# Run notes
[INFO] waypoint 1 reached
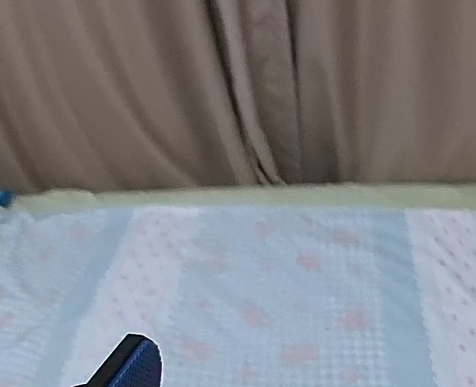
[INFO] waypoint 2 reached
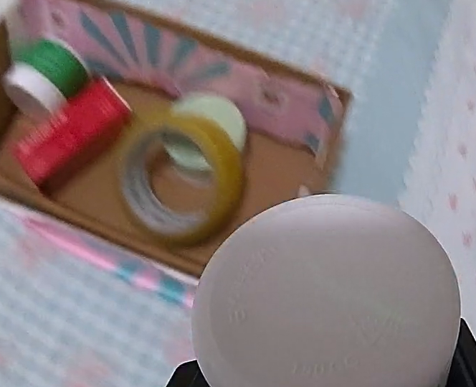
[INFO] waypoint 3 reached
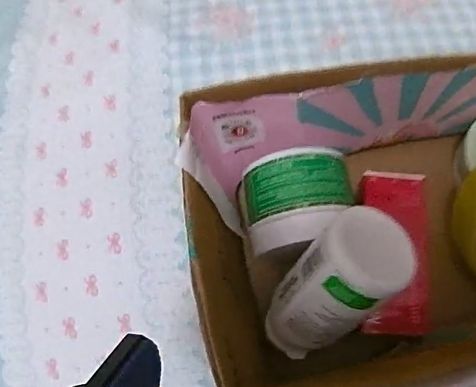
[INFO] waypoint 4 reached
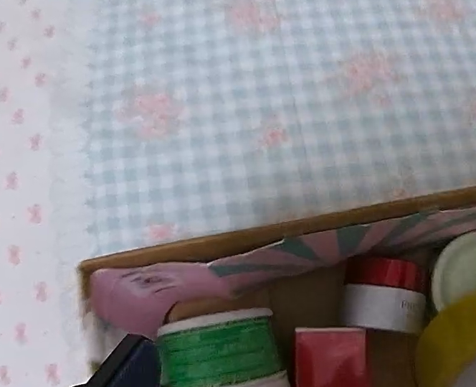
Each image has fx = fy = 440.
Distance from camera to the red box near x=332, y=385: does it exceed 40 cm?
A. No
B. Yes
A

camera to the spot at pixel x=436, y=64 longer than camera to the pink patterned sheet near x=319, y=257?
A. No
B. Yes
B

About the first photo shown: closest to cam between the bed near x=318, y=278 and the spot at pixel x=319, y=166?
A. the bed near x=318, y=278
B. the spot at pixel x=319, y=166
A

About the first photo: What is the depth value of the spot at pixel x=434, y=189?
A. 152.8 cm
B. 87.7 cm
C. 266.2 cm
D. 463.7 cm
B

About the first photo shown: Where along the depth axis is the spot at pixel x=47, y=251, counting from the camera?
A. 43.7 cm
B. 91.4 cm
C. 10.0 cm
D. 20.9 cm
B

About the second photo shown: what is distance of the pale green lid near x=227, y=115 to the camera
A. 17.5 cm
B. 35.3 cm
B

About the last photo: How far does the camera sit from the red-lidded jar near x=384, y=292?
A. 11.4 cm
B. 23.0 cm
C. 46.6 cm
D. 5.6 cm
B

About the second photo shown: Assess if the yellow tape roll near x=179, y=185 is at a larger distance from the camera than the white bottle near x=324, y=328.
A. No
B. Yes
B

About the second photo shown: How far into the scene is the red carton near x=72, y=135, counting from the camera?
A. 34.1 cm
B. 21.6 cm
A

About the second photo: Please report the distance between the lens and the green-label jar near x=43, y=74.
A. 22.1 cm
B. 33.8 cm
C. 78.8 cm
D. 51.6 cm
B

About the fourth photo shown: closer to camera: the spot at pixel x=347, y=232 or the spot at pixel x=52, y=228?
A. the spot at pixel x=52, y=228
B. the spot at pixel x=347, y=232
B

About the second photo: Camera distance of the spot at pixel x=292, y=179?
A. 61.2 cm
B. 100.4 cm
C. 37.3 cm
C

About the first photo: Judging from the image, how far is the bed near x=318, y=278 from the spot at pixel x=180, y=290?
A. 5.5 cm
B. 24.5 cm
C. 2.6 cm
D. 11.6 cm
B

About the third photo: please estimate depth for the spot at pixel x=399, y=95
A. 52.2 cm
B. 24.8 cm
B

